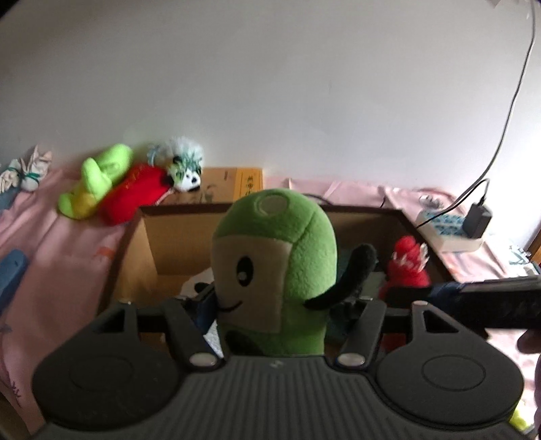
Tell me the distance from the camera to the cardboard box @ (x=149, y=237). Roughly is fine.
roughly 25 centimetres
In terms of distance from the camera, does pixel (x=133, y=397) exceed pixel (x=124, y=175)? (yes/no)
no
Compute the depth of pixel (x=208, y=254) in camera coordinates. Roughly is fine.
roughly 29 centimetres
Is the separation between pixel (x=376, y=141) and the camera under 30 centimetres? (yes/no)
no
Work out how far pixel (x=105, y=136) is from the camera's viewpoint. Roughly is fine.
roughly 43 centimetres
Who's farther from the camera here, pixel (x=479, y=138) or pixel (x=438, y=95)?
pixel (x=479, y=138)
